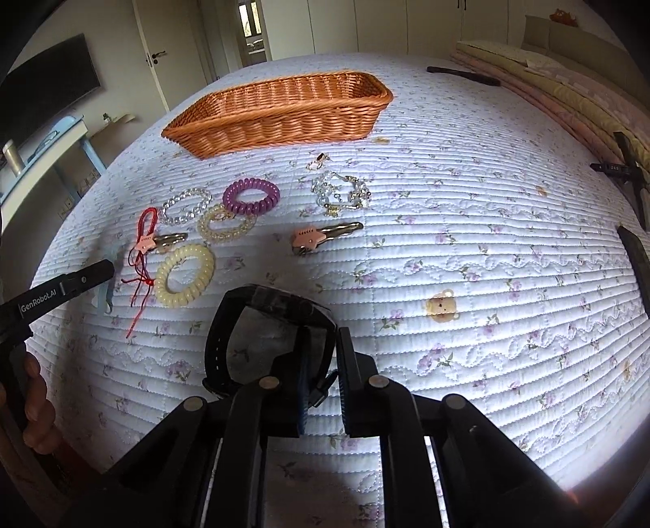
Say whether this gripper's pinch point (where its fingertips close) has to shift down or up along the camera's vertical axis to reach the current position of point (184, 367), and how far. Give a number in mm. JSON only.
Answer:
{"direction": "down", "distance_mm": 26}

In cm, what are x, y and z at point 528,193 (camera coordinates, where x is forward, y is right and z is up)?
(20.6, 23.7, 9.0)

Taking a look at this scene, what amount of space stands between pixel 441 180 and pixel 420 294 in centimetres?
13.9

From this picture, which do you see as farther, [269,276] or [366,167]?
[366,167]

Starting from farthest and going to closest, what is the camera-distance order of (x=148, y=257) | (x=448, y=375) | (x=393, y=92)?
(x=393, y=92)
(x=148, y=257)
(x=448, y=375)

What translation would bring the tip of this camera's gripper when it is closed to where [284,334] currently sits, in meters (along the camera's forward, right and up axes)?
(0.015, -0.025, -0.001)

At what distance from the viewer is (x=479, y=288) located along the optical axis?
147 millimetres

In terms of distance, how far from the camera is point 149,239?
0.190 metres

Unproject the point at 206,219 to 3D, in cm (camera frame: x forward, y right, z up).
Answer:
(21.2, -11.0, 4.7)

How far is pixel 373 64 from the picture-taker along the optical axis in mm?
661

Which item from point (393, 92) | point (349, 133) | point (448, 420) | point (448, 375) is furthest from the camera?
point (393, 92)

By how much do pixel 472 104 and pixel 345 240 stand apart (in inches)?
20.15

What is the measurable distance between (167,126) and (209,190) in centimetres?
14.1

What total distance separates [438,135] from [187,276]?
34.3 centimetres

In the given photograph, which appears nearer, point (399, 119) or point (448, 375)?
point (448, 375)

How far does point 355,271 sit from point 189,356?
4.88 inches

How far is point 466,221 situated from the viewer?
18.3 cm

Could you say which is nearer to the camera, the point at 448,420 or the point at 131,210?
the point at 448,420

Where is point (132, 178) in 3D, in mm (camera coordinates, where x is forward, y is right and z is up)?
(314, -329, 159)

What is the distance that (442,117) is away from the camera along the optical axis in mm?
322

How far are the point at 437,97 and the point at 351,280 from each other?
50.0cm

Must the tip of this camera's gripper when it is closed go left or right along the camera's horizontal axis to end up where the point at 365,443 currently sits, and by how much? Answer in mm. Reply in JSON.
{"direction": "right", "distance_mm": 20}

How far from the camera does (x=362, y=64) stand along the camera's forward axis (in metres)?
0.662

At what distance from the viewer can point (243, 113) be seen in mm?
220

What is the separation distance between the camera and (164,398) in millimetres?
122

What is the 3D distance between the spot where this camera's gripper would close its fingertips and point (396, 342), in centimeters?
4.1

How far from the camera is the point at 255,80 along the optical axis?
0.622 m
